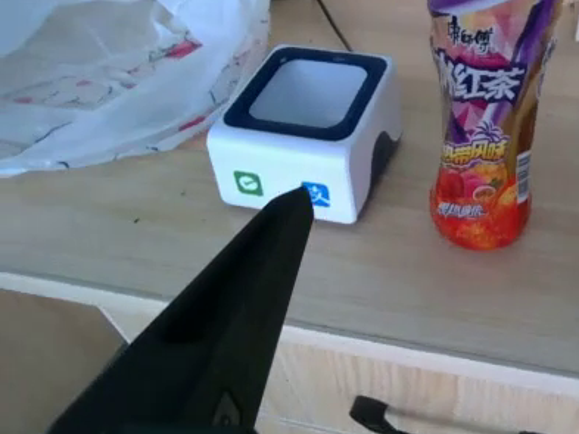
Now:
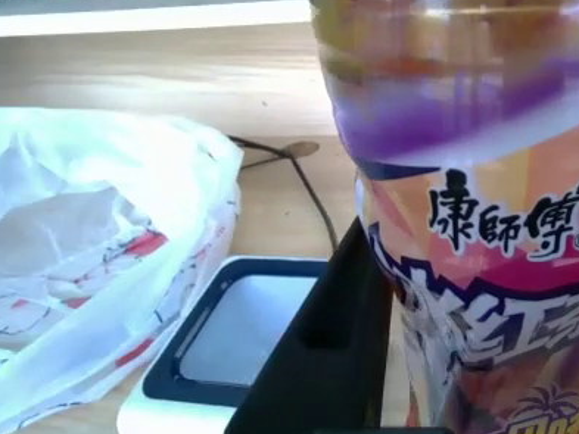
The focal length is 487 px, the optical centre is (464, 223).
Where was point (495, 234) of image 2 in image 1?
moved
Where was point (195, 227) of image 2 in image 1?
[235, 33]
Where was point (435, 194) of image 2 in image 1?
moved
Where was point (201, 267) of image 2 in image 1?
[243, 65]
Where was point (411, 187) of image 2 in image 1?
moved
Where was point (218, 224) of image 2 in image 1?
[254, 37]
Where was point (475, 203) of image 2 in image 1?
moved
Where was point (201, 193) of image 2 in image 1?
[240, 5]
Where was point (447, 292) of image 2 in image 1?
moved
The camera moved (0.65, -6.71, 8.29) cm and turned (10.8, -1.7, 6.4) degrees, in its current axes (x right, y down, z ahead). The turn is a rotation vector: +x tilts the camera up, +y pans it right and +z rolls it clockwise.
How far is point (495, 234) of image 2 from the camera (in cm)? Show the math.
In image 1: it moved, so can't triangulate
Estimated depth ≈ 7.4 cm
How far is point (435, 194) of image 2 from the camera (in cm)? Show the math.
In image 1: it moved, so can't triangulate
Estimated depth ≈ 7.1 cm
